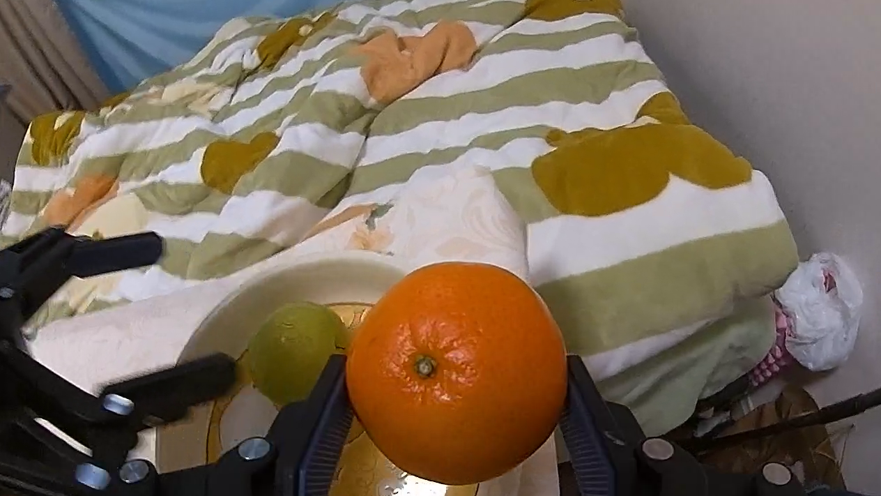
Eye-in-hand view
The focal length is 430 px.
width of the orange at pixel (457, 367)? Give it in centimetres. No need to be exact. ~5 cm
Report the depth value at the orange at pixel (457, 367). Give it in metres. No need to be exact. ~0.09 m
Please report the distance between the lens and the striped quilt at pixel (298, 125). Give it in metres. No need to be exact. ~0.59 m
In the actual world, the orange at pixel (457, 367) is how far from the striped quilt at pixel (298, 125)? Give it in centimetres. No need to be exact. ~60 cm
